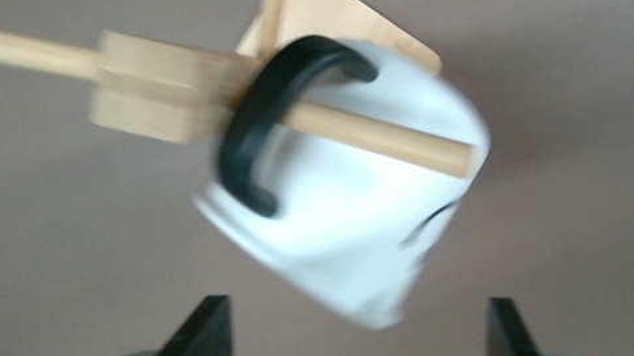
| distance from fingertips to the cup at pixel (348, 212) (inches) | 1.6 |
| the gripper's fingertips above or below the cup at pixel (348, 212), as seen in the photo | below |
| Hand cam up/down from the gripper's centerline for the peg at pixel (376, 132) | up |
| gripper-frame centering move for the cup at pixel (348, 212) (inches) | 0.2 left, then 1.3 up |
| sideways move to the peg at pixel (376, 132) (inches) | 0.2 right |
